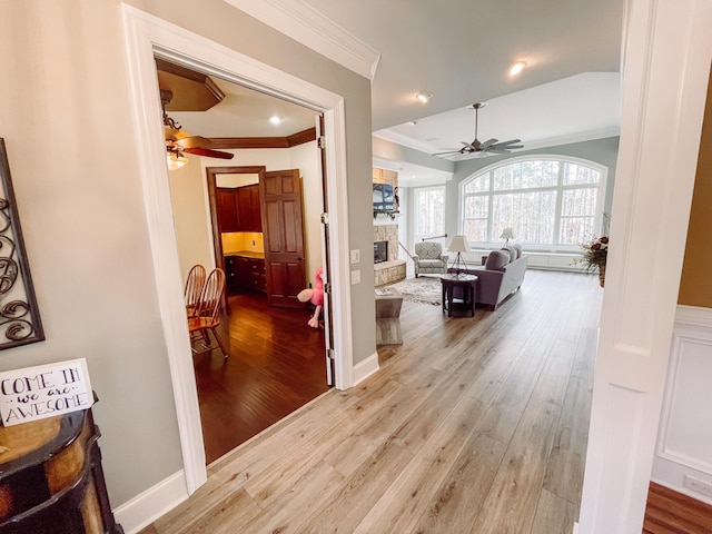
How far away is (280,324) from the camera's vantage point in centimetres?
424

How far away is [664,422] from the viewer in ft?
5.23

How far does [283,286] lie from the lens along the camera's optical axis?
16.1ft

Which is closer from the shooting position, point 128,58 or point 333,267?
point 128,58

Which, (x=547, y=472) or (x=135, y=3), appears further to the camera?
(x=547, y=472)

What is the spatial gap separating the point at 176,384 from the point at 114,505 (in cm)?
57

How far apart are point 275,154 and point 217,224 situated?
4.86 ft

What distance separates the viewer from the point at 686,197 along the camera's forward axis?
852 mm

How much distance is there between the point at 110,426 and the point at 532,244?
30.4ft

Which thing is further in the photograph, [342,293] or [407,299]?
[407,299]

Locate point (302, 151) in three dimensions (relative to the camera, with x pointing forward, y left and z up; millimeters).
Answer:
(4523, 829, 1770)

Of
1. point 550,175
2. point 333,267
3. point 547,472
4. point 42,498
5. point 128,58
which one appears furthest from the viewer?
point 550,175

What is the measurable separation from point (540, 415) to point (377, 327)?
5.79ft

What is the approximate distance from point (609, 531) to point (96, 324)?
7.35 feet

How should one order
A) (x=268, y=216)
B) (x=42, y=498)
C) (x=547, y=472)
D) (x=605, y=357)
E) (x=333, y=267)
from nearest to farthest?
1. (x=42, y=498)
2. (x=605, y=357)
3. (x=547, y=472)
4. (x=333, y=267)
5. (x=268, y=216)

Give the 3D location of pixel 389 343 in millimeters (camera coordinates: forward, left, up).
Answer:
(3510, -405, -909)

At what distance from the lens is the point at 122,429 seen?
4.53ft

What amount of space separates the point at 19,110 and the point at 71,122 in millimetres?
137

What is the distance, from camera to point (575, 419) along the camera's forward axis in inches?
85.6

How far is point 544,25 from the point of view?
2.14m

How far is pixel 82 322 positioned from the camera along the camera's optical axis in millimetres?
1236

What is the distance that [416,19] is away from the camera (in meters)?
2.03

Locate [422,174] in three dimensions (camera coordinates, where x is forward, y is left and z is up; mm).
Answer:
(8727, -1963, 2755)
